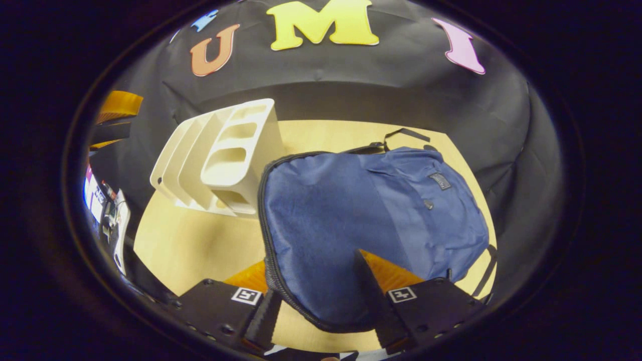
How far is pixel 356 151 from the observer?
1.434ft

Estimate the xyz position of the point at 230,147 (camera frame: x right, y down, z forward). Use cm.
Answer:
(-17.7, -11.1, 28.9)

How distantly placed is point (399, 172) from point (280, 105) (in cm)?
54.2

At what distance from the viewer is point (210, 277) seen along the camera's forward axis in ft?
0.904

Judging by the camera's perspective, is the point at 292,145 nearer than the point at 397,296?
No

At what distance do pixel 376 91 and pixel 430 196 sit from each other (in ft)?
1.422

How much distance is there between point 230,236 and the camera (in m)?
0.330

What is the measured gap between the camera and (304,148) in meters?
0.490

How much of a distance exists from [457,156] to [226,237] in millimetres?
736

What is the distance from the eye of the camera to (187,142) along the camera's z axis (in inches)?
14.27

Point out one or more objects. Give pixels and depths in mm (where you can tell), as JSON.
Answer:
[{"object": "bookshelf", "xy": [225, 160], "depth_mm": 305}, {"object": "wooden table", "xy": [200, 245], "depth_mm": 325}, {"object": "blue schoolbag", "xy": [381, 200]}]

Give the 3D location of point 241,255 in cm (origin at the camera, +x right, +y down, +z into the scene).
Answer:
(-16.3, 14.2, 30.1)

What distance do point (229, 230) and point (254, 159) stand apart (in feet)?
0.680

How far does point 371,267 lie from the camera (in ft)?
0.355

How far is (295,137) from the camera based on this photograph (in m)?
0.535

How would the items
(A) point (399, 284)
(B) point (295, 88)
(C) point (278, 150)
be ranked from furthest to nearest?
(B) point (295, 88), (C) point (278, 150), (A) point (399, 284)

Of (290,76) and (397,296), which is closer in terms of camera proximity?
(397,296)

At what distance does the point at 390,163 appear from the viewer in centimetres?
28.7
